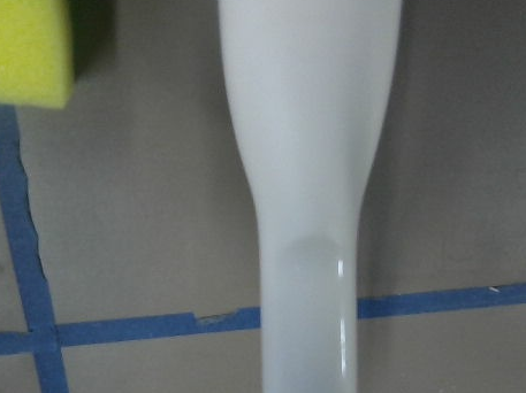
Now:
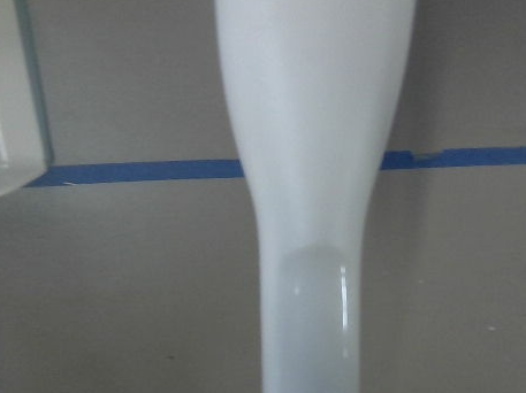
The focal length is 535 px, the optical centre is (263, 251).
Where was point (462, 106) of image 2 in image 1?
hidden
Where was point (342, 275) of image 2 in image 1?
moved
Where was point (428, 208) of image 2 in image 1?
[241, 375]
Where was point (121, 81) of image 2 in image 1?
out of view
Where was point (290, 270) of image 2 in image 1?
moved
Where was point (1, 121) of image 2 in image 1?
out of view
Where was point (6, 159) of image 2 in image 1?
out of view
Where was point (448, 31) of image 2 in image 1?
[229, 157]
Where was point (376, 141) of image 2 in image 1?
moved
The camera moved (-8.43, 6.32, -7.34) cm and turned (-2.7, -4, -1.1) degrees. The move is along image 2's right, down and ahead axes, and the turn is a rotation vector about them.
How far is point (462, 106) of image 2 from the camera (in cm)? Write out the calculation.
In image 1: hidden, so can't triangulate
Estimated depth: about 26.6 cm
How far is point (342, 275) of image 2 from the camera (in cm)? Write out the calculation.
In image 1: it moved, so can't triangulate
Estimated depth: about 12.5 cm
